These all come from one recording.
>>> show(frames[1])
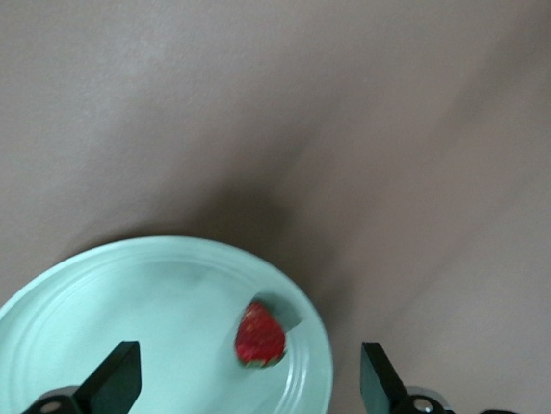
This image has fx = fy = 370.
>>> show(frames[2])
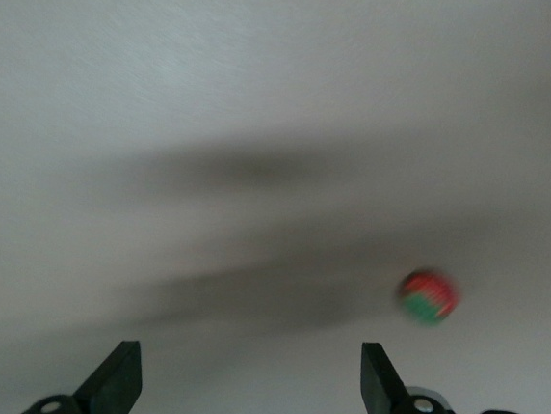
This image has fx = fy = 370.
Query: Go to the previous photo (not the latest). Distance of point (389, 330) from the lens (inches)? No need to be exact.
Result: Roughly 10 in from the viewpoint.
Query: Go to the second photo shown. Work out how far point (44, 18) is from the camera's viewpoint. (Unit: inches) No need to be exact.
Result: About 7 in.
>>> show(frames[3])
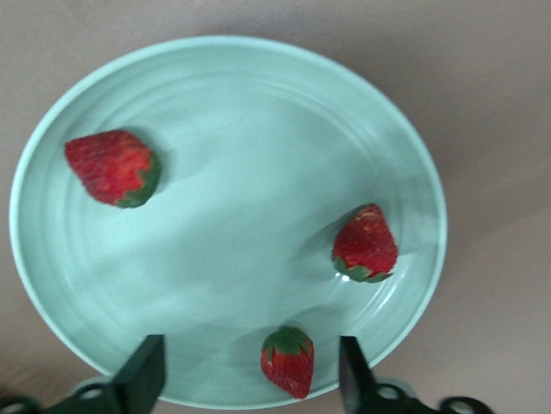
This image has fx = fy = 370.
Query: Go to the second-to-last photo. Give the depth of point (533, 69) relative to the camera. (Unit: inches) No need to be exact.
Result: Roughly 9 in.
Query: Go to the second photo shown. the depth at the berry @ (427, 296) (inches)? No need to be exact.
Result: 9 in or so.
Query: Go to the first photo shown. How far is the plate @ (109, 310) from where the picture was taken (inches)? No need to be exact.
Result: Roughly 8 in.
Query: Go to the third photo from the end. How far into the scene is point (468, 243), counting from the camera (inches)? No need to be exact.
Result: It's roughly 10 in from the lens.
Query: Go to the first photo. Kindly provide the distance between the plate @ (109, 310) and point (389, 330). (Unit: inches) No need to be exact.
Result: The distance is about 7 in.
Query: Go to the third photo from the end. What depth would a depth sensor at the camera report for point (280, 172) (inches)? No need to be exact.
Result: I'd estimate 9 in.
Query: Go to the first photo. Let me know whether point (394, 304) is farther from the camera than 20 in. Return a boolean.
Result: false
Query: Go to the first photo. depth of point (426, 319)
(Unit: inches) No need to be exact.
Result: Its depth is about 11 in.
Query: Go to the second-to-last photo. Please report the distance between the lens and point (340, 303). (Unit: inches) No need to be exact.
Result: About 10 in.
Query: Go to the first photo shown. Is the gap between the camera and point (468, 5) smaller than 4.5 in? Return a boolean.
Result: false
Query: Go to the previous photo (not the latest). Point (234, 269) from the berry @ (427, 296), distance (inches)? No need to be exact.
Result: About 5 in.
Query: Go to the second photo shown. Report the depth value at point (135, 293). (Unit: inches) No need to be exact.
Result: Around 9 in.
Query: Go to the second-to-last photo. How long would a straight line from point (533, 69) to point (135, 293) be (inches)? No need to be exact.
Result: Close to 11 in.
